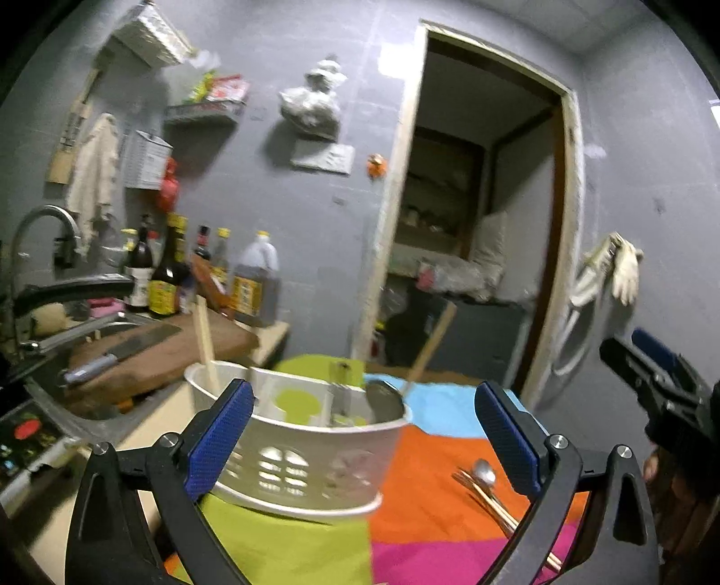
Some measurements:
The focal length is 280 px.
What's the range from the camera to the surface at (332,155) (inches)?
Approx. 28.0 in.

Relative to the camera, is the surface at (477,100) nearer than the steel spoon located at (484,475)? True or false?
False.

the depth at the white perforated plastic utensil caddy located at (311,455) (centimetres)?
Approx. 17.7 cm.

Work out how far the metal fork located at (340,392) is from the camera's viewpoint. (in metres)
Approx. 0.242 m.

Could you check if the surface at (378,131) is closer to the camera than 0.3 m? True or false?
False.

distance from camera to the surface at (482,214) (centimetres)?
Approx. 187.3 cm.

